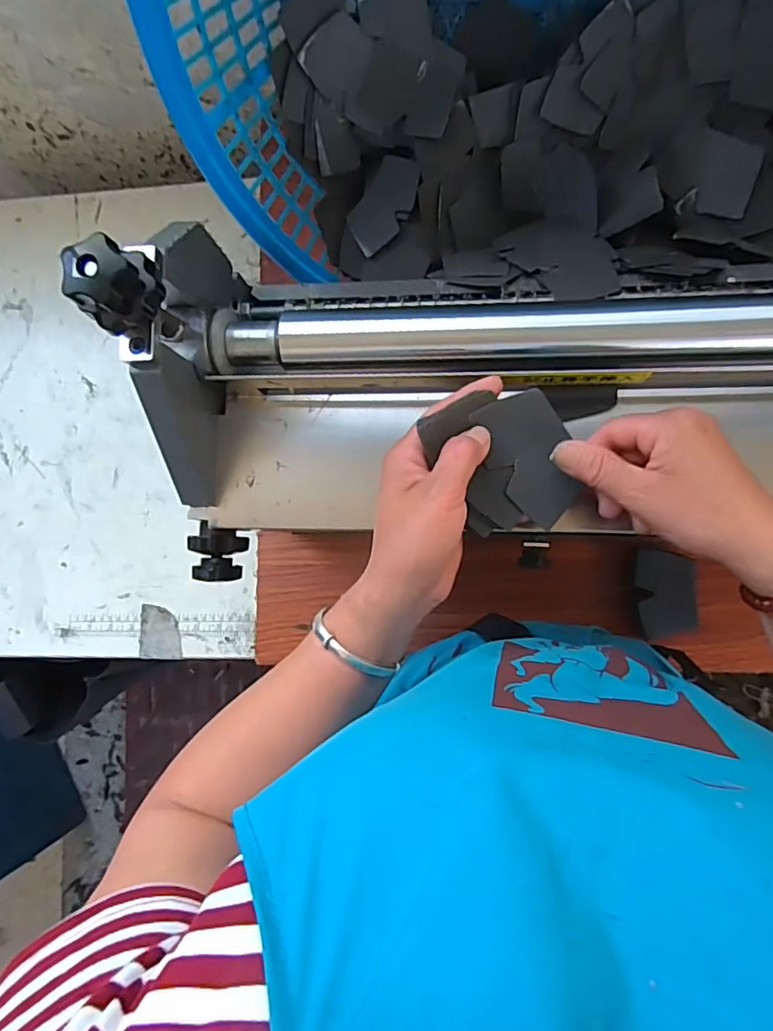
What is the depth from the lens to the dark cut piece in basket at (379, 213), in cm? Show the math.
Edge pixels: (414, 160), (360, 248)
True size parallel to the image plane ≈ 9.4 cm
Apparent size = sqrt((414 - 360)^2 + (248 - 160)^2) = 103 px
Focal length ≈ 560 px
Depth = focal length * true size / apparent size = 560 * 9.4 / 103 = 51.1 cm
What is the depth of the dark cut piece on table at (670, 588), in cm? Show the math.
Edge pixels: (652, 547), (656, 641)
True size parallel to the image plane ≈ 8.9 cm
Apparent size = sqrt((656 - 652)^2 + (641 - 547)^2) = 94 px
Depth = focal length * true size / apparent size = 560 * 8.9 / 94 = 53.0 cm
